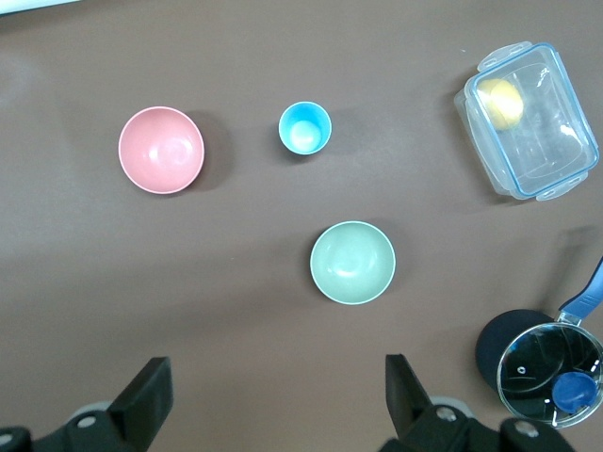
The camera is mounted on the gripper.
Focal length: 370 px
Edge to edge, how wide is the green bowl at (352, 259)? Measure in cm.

14.0cm

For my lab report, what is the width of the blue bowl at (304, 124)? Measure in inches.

3.3in

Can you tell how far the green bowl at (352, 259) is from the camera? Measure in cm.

63.3cm

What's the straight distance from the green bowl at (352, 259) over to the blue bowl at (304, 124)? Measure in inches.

9.6in

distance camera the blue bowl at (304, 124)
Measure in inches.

24.1in

